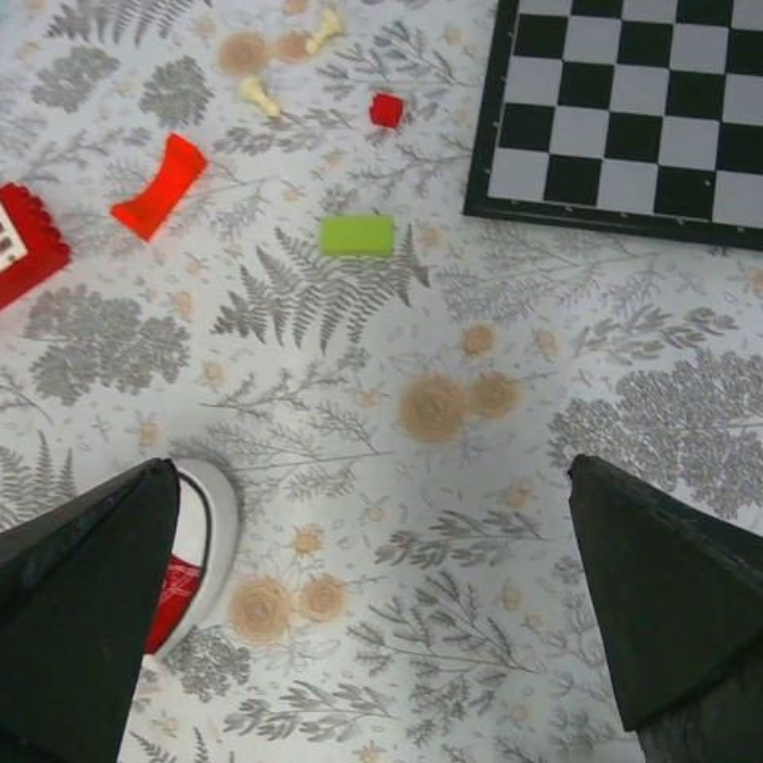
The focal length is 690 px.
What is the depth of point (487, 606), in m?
0.430
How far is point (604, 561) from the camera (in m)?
0.128
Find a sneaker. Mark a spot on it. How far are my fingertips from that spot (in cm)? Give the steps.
Where the fingertips would meet: at (371, 474), depth ≈ 14.9 cm
Sneaker: at (207, 517), depth ≈ 41.8 cm
Forward = object depth − fingertip depth = 41.8 − 14.9 = 26.9 cm
Right of the fingertips ≈ -10.1 cm
Down from the fingertips ≈ 6.0 cm
Straight-line distance = √(forward² + right² + down²) = √(26.9² + (-10.1)² + 6.0²) = 29.4 cm
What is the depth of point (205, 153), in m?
0.517
